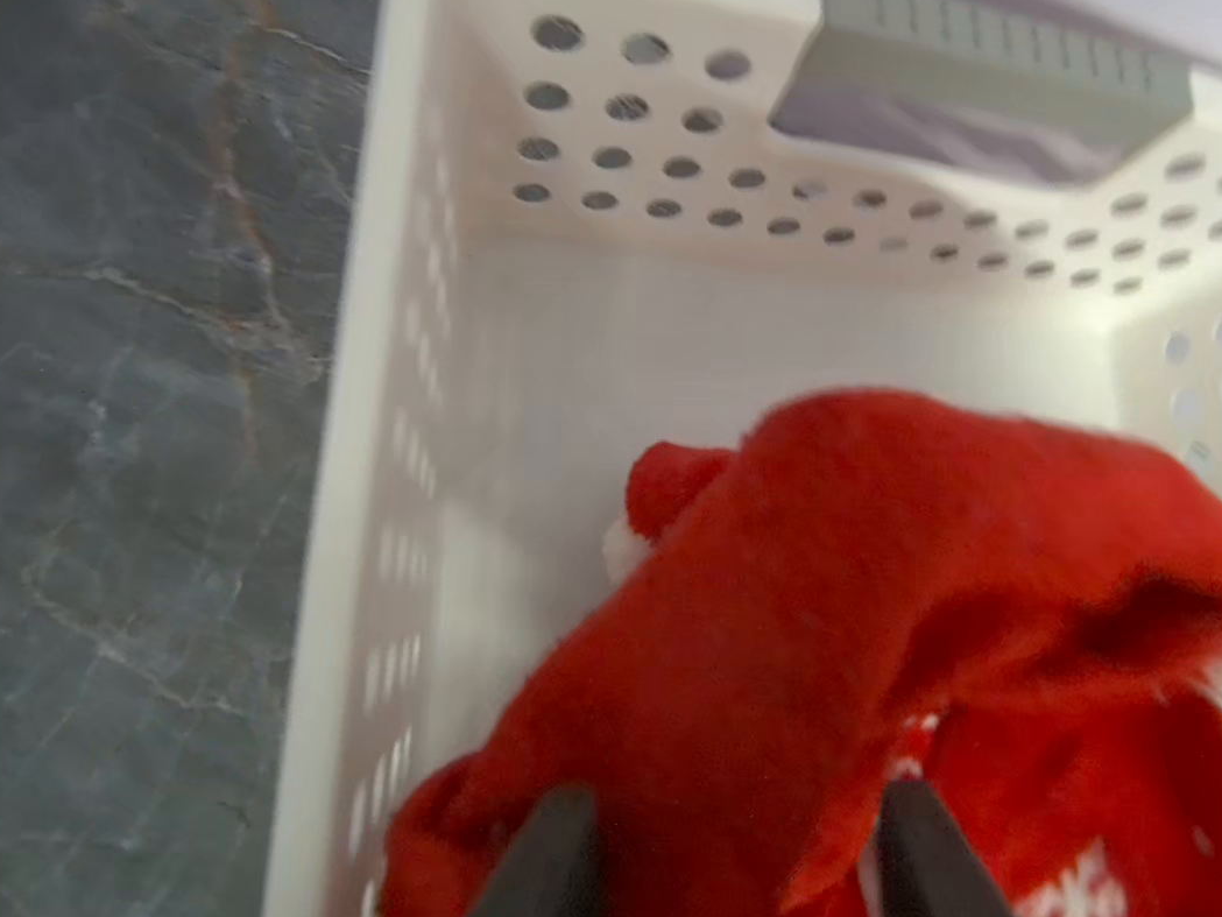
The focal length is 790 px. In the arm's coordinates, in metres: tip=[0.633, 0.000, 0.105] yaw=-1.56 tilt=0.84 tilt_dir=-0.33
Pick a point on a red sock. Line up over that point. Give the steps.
Red sock: at (862, 570)
Going straight down, the gripper lands at: (586, 752)
Error right in the picture ≈ 0.007 m
Error up in the picture ≈ 0.027 m
Picture right, in the arm's axes = (cos(yaw), sin(yaw)) = (cos(-1.56), sin(-1.56)) = (0.011, -1.000)
Picture up, in the arm's axes = (-sin(yaw), cos(yaw)) = (1.000, 0.011)
Move = error right * picture right + error up * picture up = 0.007 * (0.011, -1.000) + 0.027 * (1.000, 0.011) = (0.027, -0.007) m
New position = tip + move = (0.633, 0.000) + (0.027, -0.007) = (0.660, -0.007) m
Distance to move = sqrt(0.027^2 + (-0.007)^2) = 0.028 m
Lined up already (within 0.02 m)? 0.028 >= 0.02, so no
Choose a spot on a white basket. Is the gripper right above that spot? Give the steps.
White basket: at (366, 375)
Going straight down, the gripper lands at: (586, 752)
Error right in the picture ≈ -0.045 m
Error up in the picture ≈ 0.048 m
Picture right, in the arm's axes = (cos(yaw), sin(yaw)) = (cos(-1.56), sin(-1.56)) = (0.011, -1.000)
Picture up, in the arm's axes = (-sin(yaw), cos(yaw)) = (1.000, 0.011)
Move = error right * picture right + error up * picture up = -0.045 * (0.011, -1.000) + 0.048 * (1.000, 0.011) = (0.048, 0.046) m
New position = tip + move = (0.633, 0.000) + (0.048, 0.046) = (0.681, 0.046) m
Distance to move = sqrt(0.048^2 + 0.046^2) = 0.066 m
Lined up (within 0.02 m)? 0.066 >= 0.02, so no
